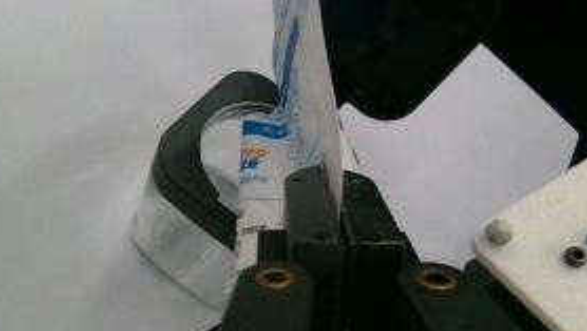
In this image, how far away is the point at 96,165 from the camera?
0.239 meters

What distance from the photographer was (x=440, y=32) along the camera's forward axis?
0.184 meters

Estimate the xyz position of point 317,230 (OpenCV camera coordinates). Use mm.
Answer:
(4, 12, 86)

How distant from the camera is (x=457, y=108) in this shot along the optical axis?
16.14 inches

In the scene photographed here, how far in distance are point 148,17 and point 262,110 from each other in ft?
0.510

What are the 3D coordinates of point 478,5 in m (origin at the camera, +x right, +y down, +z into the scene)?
(0.068, -0.059, 0.175)

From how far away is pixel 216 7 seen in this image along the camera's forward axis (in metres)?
0.343

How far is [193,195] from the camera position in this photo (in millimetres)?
163

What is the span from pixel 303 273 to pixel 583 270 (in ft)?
0.241

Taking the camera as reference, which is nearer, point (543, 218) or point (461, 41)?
point (543, 218)

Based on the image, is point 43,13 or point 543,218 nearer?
point 543,218

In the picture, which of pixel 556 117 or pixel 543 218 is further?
pixel 556 117

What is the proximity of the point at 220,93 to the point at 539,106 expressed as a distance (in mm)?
400

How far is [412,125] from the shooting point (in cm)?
37.1

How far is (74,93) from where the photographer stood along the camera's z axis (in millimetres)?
256

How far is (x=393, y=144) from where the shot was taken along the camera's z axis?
351 mm

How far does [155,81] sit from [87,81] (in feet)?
0.129

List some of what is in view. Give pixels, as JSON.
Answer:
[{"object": "clear container", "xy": [186, 222]}, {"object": "bag", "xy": [305, 106]}]
